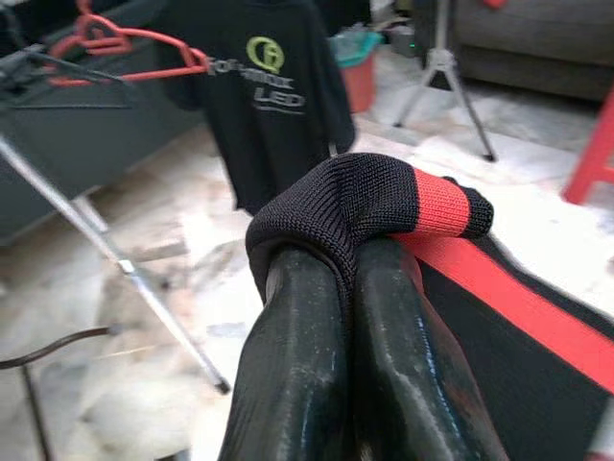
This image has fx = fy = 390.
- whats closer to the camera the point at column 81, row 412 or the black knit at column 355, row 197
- The black knit at column 355, row 197
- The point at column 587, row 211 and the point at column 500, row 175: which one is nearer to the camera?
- The point at column 587, row 211
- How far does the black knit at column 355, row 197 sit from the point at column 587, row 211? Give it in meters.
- Approx. 1.183 m
